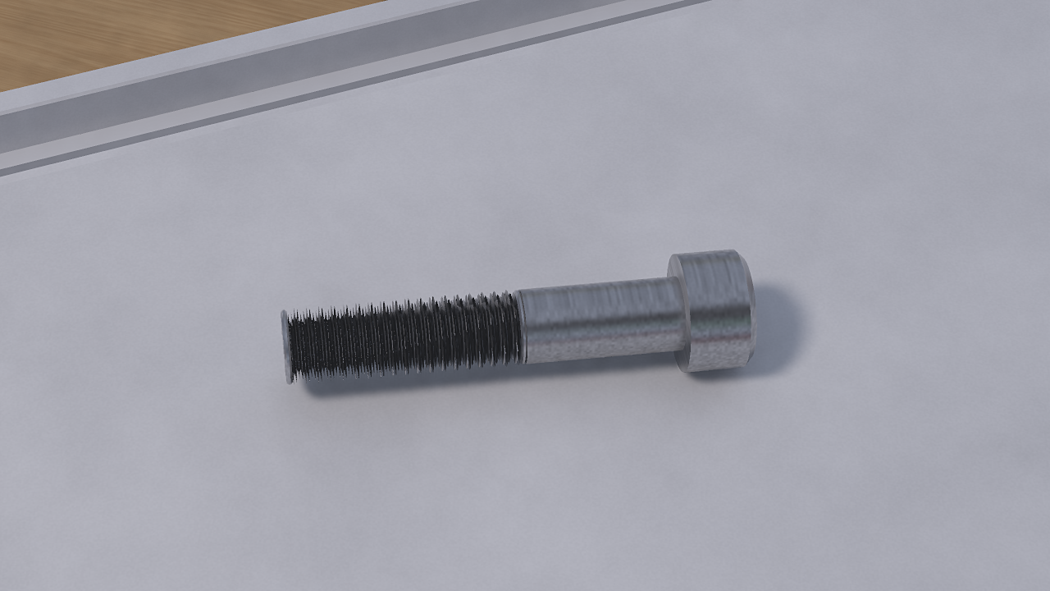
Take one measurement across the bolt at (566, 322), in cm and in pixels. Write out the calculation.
Real size ≈ 12.0 cm
Opposite edges: (283, 348), (756, 306)
Apparent size = √((756 − 283)² + (348 − 306)²) = 475 px
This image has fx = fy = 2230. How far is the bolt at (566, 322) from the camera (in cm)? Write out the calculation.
Depth = focal length × real size ÷ apparent size = 2230 × 12.0 ÷ 475 = 56.3 cm
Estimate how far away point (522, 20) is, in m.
0.887
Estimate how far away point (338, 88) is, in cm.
86.3
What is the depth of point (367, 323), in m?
0.566
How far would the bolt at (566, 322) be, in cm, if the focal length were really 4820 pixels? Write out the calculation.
Depth = focal length × real size ÷ apparent size = 4820 × 12.0 ÷ 475 = 121.8 cm
